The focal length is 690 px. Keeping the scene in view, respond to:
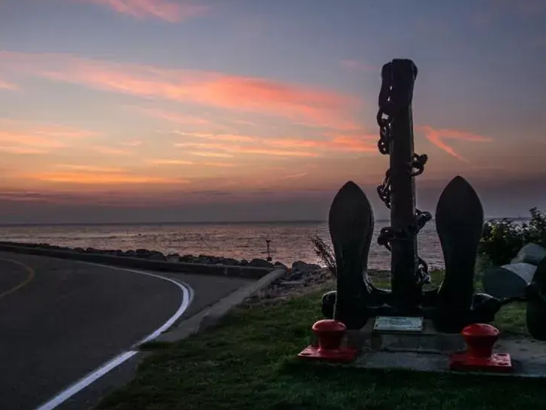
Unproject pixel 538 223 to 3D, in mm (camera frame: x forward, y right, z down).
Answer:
(15029, 5728, 404)

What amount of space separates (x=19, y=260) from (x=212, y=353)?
67.7 ft

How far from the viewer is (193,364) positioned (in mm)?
7236

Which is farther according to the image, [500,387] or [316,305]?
[316,305]

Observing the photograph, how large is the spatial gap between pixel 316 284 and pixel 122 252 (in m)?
20.5

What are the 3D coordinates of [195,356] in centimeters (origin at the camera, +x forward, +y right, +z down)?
(765, -86, 169)

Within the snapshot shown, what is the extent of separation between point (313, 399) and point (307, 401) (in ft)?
0.22

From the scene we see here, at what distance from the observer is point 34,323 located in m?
10.8

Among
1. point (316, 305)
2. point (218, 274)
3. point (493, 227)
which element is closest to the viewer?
point (316, 305)

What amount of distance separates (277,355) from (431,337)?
1.64 meters

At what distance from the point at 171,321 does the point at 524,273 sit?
19.7 ft

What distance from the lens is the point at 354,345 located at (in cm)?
737

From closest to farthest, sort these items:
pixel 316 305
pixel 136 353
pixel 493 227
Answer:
1. pixel 136 353
2. pixel 316 305
3. pixel 493 227

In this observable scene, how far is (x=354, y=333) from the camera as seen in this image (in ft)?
24.3

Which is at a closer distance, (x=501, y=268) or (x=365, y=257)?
(x=365, y=257)

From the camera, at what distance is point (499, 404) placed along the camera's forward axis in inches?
217

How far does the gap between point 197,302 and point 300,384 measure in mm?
7506

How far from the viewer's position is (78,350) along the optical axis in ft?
28.1

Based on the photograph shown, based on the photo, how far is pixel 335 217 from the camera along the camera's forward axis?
293 inches

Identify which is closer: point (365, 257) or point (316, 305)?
point (365, 257)

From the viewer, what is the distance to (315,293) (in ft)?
42.4

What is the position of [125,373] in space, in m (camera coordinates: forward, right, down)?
(7.25, -1.57, 1.79)

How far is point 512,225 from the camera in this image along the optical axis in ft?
52.7
